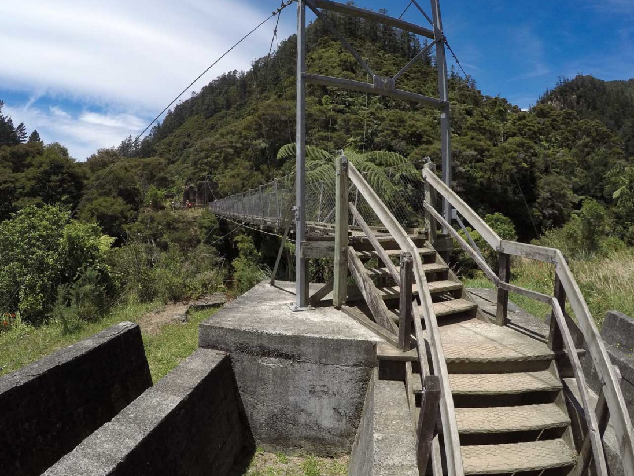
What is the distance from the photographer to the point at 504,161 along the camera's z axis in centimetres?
2014

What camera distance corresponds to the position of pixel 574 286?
2.49 metres

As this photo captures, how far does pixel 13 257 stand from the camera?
9386 mm

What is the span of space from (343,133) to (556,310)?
59.2ft

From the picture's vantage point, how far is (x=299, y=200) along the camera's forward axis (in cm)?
416

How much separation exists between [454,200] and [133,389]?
12.2ft

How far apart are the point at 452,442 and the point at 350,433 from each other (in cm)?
172

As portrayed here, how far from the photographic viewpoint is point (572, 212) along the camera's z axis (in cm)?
2275

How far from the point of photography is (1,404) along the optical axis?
2.85m

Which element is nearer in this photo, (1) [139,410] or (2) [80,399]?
(1) [139,410]

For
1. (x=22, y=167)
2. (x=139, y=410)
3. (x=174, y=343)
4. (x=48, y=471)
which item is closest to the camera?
(x=48, y=471)

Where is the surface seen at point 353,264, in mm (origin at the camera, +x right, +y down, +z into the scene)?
(356, 258, 4038)

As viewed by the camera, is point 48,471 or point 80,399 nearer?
point 48,471

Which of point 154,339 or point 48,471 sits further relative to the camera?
point 154,339

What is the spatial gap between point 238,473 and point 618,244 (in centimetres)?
1231

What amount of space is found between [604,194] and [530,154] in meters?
11.6

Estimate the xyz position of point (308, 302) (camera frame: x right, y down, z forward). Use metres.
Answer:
(-0.10, 0.71, 4.48)

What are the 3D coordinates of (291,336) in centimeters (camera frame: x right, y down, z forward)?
(-23, 86, 360)

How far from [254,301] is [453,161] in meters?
16.5

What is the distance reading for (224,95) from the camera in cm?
5707

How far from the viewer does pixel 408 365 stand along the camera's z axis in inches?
124

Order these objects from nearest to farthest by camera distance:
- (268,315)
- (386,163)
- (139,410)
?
1. (139,410)
2. (268,315)
3. (386,163)

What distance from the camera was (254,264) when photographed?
13.2 m
